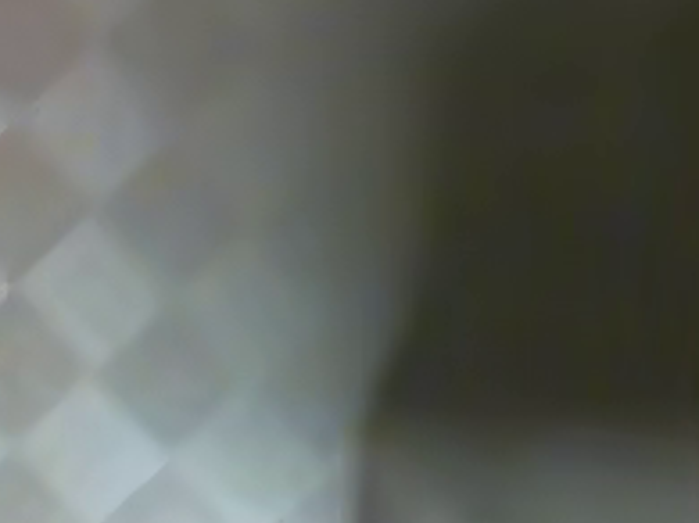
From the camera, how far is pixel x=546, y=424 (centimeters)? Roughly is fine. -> The depth is 12 cm.
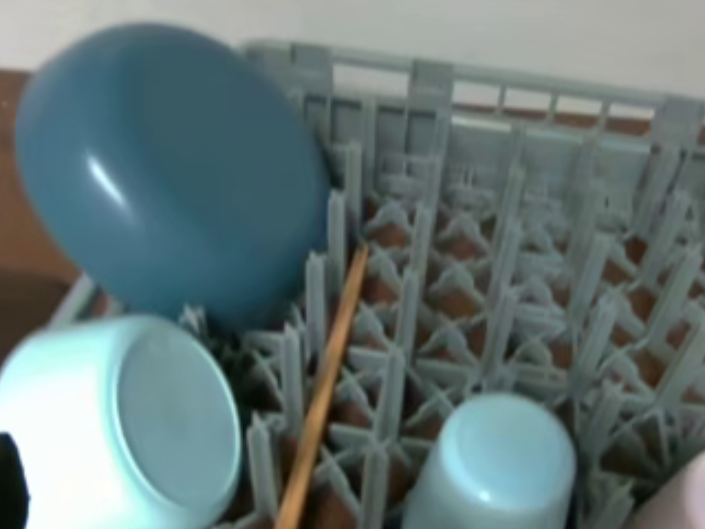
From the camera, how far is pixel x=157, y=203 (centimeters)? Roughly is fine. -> The depth is 36 cm.
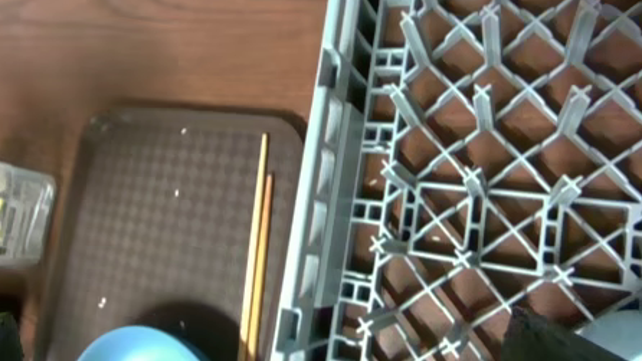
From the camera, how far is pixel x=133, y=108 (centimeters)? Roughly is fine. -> The depth is 53 cm.
